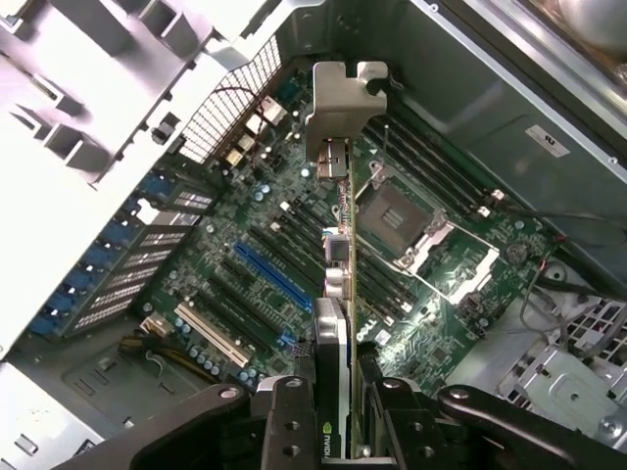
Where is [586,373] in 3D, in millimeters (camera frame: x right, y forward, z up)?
(214, 297, -104)

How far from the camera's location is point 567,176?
280 millimetres

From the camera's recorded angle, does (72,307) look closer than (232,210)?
Yes

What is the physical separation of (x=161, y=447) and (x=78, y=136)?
38.0 centimetres

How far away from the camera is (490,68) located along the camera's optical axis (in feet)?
0.736

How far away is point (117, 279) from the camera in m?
0.293

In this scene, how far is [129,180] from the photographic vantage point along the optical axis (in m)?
0.226

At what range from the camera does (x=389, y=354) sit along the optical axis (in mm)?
376

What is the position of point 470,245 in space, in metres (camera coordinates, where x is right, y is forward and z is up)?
(0.153, 0.373, -0.005)

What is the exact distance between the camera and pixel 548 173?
29.8 cm

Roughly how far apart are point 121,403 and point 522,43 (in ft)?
1.612

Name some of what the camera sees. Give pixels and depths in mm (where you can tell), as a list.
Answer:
- CPU socket (393, 215): 372 mm
- gpu (340, 285)

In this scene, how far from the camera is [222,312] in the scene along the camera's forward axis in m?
0.372

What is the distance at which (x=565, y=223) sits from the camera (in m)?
0.345

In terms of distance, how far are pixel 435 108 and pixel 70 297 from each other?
0.327 metres

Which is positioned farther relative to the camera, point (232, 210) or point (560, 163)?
point (232, 210)

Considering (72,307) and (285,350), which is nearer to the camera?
(72,307)

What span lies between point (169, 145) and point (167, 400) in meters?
0.207
